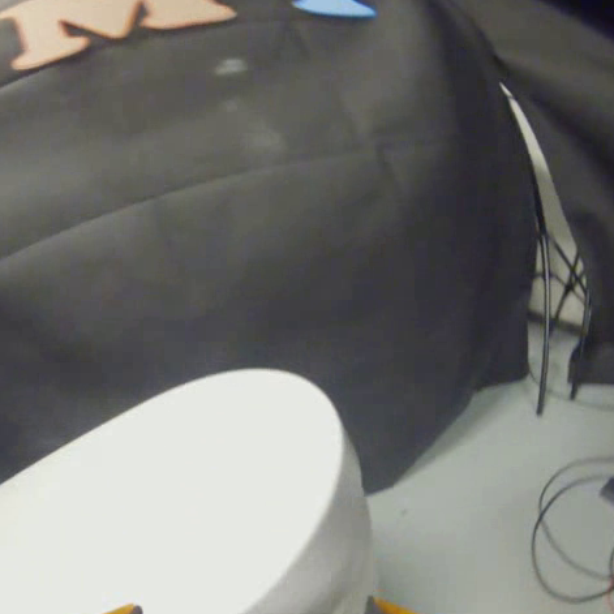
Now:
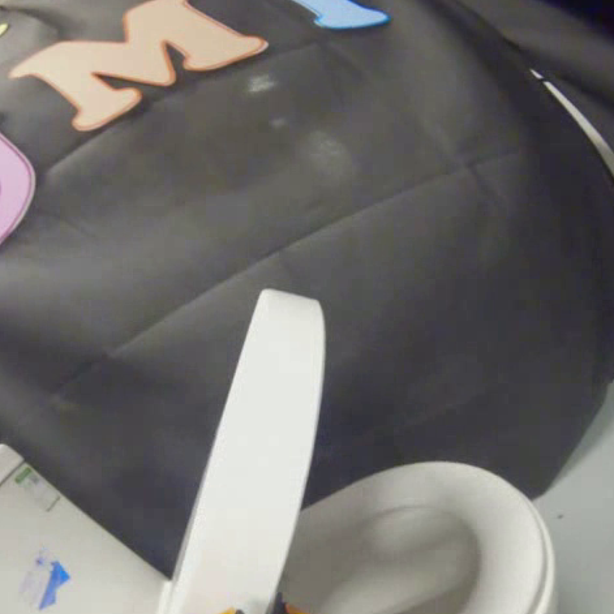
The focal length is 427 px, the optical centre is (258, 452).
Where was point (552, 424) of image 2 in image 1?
[400, 417]
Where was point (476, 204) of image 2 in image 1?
[372, 186]
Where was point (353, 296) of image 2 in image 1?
[214, 253]
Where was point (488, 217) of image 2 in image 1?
[380, 200]
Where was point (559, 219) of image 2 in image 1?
[460, 218]
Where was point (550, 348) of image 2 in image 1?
[413, 340]
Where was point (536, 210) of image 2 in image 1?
[436, 204]
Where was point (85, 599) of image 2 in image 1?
out of view
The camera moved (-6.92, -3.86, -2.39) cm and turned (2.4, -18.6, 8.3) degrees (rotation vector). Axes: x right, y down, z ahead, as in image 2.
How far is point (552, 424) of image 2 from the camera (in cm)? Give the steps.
Same point in image 1: (400, 417)
Lens distortion: too large to triangulate
Depth by eye ≈ 67.0 cm
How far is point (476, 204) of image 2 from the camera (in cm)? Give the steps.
Same point in image 1: (372, 186)
Lens distortion: too large to triangulate
Depth by eye ≈ 48.6 cm
